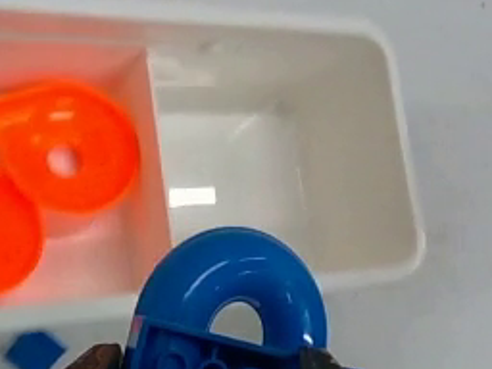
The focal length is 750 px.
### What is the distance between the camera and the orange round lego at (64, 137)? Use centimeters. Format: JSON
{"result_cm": 25.8}

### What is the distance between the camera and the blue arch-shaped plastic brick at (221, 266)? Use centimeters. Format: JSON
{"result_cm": 15.9}

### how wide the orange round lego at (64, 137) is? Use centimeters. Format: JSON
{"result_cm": 4.6}

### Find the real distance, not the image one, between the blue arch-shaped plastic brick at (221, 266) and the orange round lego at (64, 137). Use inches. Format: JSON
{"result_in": 4.9}

